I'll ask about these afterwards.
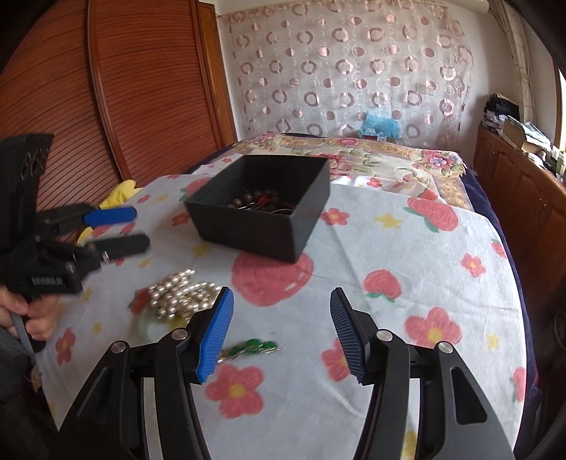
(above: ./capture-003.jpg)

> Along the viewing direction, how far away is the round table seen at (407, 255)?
194 mm or so.
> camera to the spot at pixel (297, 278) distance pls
That's 195 mm.
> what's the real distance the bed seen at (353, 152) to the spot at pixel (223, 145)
About 853 mm, straight-line.
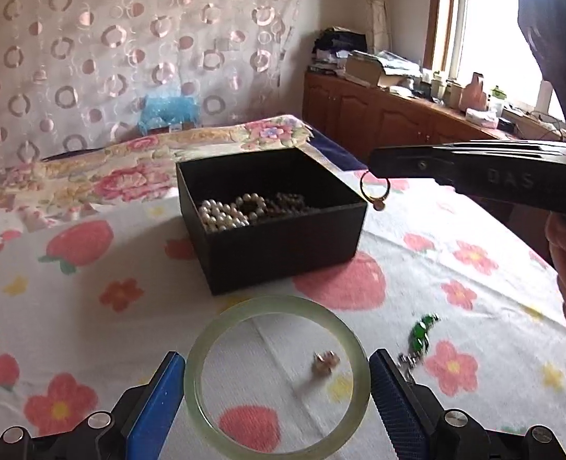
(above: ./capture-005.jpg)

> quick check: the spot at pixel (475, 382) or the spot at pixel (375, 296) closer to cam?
The spot at pixel (475, 382), it seems.
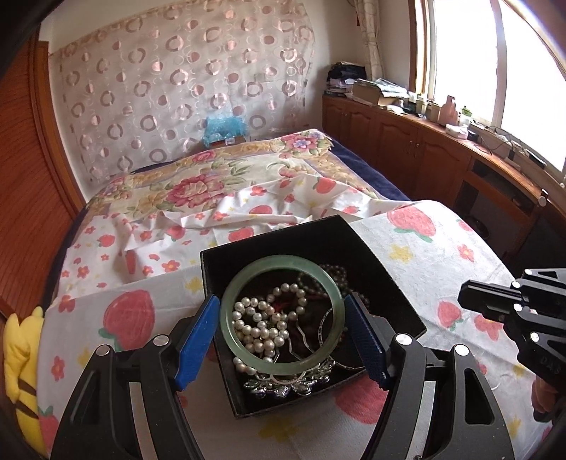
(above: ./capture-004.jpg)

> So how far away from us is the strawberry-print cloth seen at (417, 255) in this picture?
About 228 mm from the camera.
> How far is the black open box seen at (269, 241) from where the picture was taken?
I'd estimate 180 mm.
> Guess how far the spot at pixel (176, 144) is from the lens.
Depth: 1599 mm.
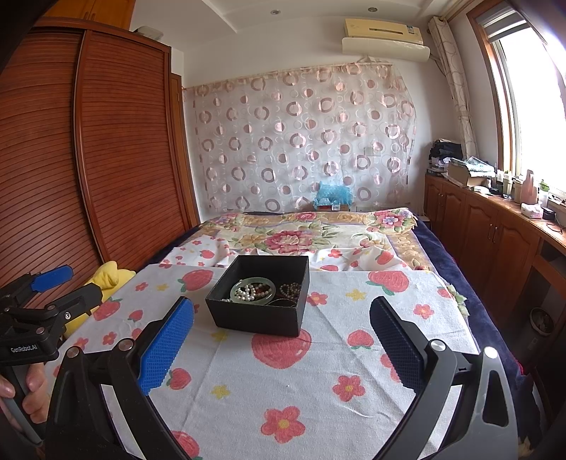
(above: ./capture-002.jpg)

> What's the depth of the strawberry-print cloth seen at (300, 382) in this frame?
The camera is 209 mm from the strawberry-print cloth seen at (300, 382).
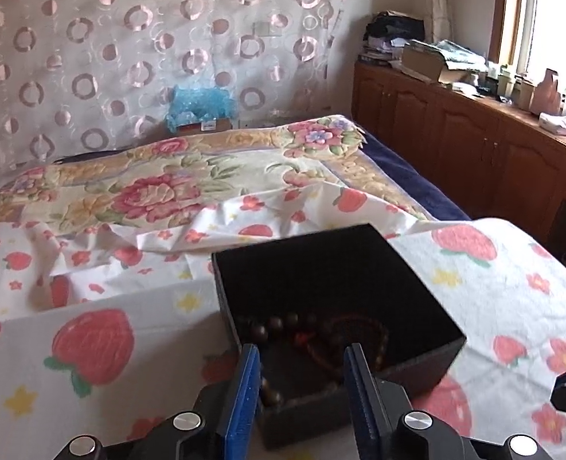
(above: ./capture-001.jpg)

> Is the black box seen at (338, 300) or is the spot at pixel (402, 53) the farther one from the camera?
The spot at pixel (402, 53) is the more distant one.
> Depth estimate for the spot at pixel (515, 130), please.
1138 mm, roughly.
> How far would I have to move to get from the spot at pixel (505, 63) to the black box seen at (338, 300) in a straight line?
It comes to 1947 mm.
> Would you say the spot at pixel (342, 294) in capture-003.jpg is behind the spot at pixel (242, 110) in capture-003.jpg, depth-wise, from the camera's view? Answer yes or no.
no
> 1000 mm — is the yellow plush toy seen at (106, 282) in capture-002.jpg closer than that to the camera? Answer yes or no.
yes
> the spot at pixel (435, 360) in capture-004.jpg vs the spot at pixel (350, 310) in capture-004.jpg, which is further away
That would be the spot at pixel (350, 310) in capture-004.jpg.
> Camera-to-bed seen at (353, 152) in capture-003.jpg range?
That's 1106 mm.
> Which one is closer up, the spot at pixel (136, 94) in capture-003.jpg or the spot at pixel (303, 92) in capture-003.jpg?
That would be the spot at pixel (136, 94) in capture-003.jpg.
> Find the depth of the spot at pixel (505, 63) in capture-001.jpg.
About 1497 mm.
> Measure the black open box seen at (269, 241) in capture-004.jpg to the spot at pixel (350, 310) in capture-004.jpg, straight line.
Roughly 94 mm in a straight line.
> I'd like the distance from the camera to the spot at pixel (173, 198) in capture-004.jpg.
Depth: 855 mm.
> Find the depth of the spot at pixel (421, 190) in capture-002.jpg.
1861 mm from the camera.
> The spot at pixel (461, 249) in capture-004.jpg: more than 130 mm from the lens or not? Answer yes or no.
yes
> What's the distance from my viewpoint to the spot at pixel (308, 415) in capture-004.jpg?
Approximately 123 mm.
